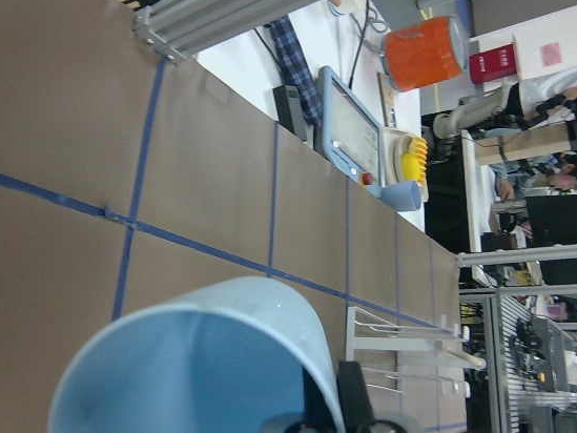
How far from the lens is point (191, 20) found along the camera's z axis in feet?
1.726

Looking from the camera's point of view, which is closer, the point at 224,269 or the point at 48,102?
the point at 48,102

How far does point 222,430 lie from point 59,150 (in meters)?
0.354

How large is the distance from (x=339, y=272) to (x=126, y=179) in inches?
18.36

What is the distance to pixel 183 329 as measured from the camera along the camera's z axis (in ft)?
0.622

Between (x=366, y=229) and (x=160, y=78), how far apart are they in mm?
516

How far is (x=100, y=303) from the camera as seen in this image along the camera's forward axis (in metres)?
0.460

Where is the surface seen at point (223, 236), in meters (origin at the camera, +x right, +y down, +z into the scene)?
(-0.084, 0.026, 0.629)

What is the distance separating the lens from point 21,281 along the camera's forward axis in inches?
16.00

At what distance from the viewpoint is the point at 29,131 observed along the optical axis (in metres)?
0.433

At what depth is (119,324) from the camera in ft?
0.484

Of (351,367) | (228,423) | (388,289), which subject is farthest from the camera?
(388,289)

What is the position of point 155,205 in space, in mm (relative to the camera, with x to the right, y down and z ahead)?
(-146, -12, 536)

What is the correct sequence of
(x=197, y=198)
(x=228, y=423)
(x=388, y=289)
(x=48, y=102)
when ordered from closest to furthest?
1. (x=228, y=423)
2. (x=48, y=102)
3. (x=197, y=198)
4. (x=388, y=289)

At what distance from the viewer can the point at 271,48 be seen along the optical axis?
89.4cm

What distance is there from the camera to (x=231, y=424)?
0.626ft

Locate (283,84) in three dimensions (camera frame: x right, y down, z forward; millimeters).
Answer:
(-10, -242, 896)

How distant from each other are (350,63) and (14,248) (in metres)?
0.933

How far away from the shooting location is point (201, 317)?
0.196 meters

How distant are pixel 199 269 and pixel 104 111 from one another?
0.669 ft

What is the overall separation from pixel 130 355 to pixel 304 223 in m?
0.650

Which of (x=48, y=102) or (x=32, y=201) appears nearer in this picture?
(x=32, y=201)

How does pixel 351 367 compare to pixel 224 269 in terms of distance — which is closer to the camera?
pixel 351 367
